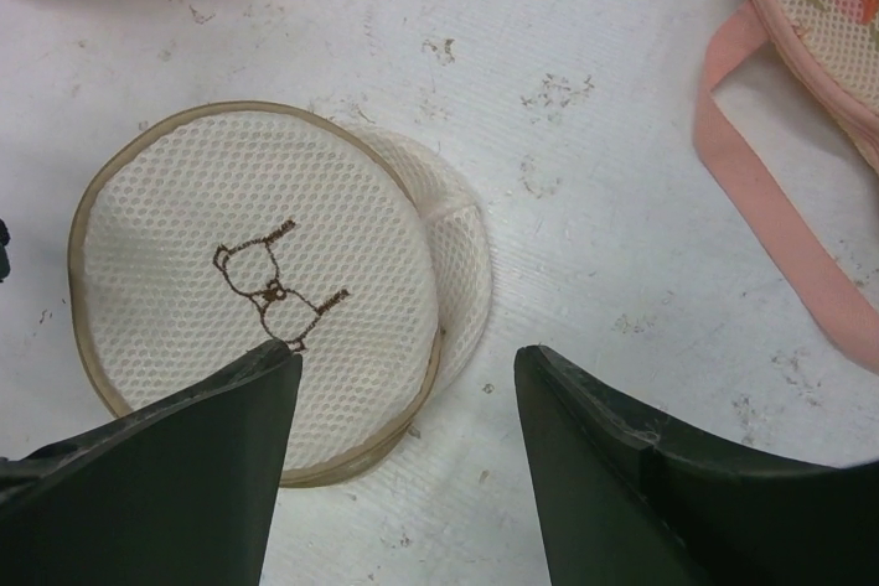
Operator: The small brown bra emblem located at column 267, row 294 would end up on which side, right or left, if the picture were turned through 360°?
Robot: left
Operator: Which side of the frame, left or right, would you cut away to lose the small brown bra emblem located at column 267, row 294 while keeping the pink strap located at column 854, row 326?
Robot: left
